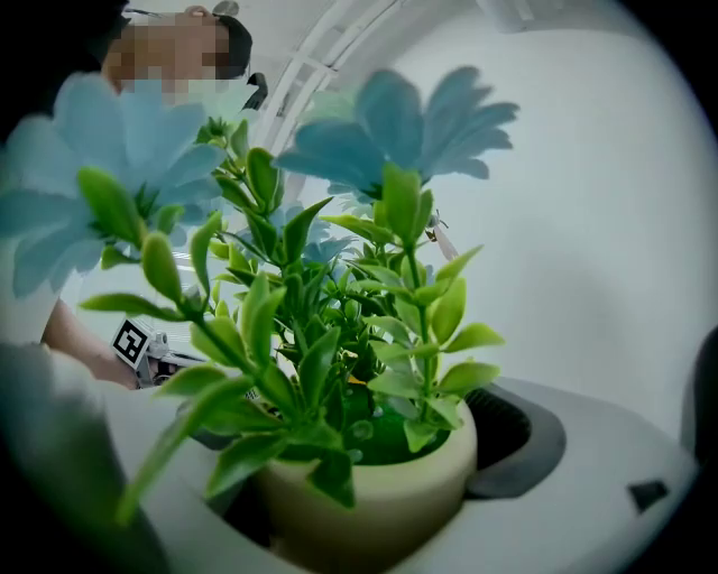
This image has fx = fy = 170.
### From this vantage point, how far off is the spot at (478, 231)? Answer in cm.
In camera coordinates, the spot at (478, 231) has a depth of 29.3 cm.

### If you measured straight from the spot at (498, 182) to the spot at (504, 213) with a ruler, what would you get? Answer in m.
The vector from the spot at (498, 182) to the spot at (504, 213) has a length of 0.071 m.

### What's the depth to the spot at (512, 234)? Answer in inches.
The range from the camera to the spot at (512, 234) is 9.4 in.

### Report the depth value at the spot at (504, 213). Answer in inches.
From the lens, the spot at (504, 213) is about 9.8 in away.

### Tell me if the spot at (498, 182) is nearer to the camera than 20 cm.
no

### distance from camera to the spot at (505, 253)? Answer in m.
The depth of the spot at (505, 253) is 0.248 m.

